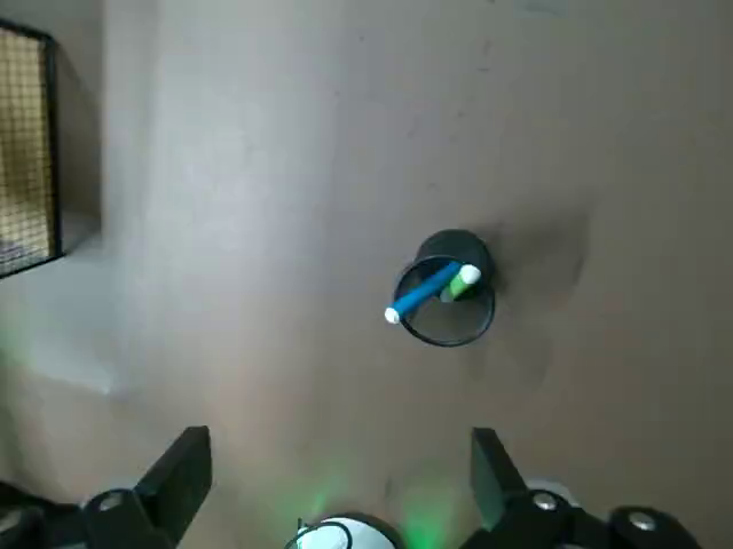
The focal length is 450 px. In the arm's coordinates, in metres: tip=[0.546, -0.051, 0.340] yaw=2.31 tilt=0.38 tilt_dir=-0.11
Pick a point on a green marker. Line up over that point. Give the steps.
Green marker: at (470, 273)
Spot straight below the gripper: (453, 217)
Gap right in the picture ≈ 0.026 m
Gap up in the picture ≈ -0.019 m
Picture right, in the arm's axes = (cos(yaw), sin(yaw)) = (cos(2.31), sin(2.31)) = (-0.674, 0.739)
Picture up, in the arm's axes = (-sin(yaw), cos(yaw)) = (-0.739, -0.674)
Move = gap right * picture right + gap up * picture up = 0.026 * (-0.674, 0.739) + (-0.019) * (-0.739, -0.674) = (-0.003, 0.032) m
Target = tip + move = (0.546, -0.051) + (-0.003, 0.032) = (0.543, -0.019) m
Length of the move = sqrt((-0.003)^2 + 0.032^2) = 0.032 m
Already lined up (within 0.02 m)? 0.032 >= 0.02, so no
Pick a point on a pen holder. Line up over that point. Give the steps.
Pen holder: at (456, 326)
Spot straight below the gripper: (453, 217)
Gap right in the picture ≈ 0.014 m
Gap up in the picture ≈ -0.101 m
Picture right, in the arm's axes = (cos(yaw), sin(yaw)) = (cos(2.31), sin(2.31)) = (-0.674, 0.739)
Picture up, in the arm's axes = (-sin(yaw), cos(yaw)) = (-0.739, -0.674)
Move = gap right * picture right + gap up * picture up = 0.014 * (-0.674, 0.739) + (-0.101) * (-0.739, -0.674) = (0.065, 0.078) m
Target = tip + move = (0.546, -0.051) + (0.065, 0.078) = (0.611, 0.027) m
Length of the move = sqrt(0.065^2 + 0.078^2) = 0.102 m
Already lined up (within 0.02 m)? 0.102 >= 0.02, so no
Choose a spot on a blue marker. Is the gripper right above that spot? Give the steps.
Blue marker: at (441, 279)
Spot straight below the gripper: (453, 217)
Gap right in the picture ≈ 0.003 m
Gap up in the picture ≈ -0.031 m
Picture right, in the arm's axes = (cos(yaw), sin(yaw)) = (cos(2.31), sin(2.31)) = (-0.674, 0.739)
Picture up, in the arm's axes = (-sin(yaw), cos(yaw)) = (-0.739, -0.674)
Move = gap right * picture right + gap up * picture up = 0.003 * (-0.674, 0.739) + (-0.031) * (-0.739, -0.674) = (0.021, 0.023) m
Target = tip + move = (0.546, -0.051) + (0.021, 0.023) = (0.567, -0.028) m
Length of the move = sqrt(0.021^2 + 0.023^2) = 0.031 m
Lined up (within 0.02 m)? 0.031 >= 0.02, so no
